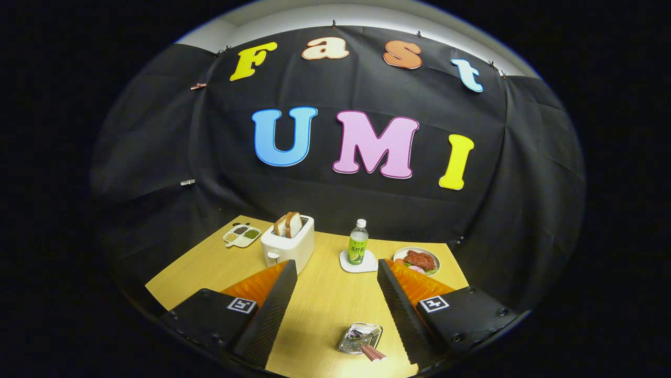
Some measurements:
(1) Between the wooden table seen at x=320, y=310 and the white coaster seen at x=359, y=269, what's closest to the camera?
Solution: the wooden table
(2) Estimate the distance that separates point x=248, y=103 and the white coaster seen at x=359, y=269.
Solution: around 1015 millimetres
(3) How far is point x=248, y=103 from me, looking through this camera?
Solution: around 672 millimetres
